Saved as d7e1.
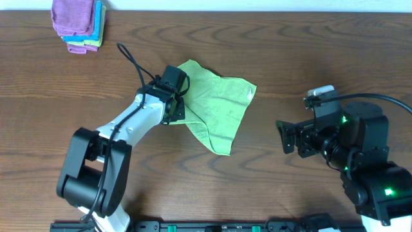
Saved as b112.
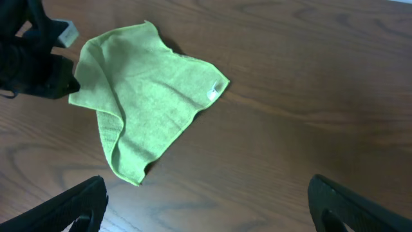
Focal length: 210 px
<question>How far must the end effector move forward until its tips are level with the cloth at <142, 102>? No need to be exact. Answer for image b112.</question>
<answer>0.32 metres</answer>
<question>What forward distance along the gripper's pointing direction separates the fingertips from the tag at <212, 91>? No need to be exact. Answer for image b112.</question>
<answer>0.32 metres</answer>
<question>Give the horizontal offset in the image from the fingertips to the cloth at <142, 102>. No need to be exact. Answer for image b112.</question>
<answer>0.12 metres left</answer>
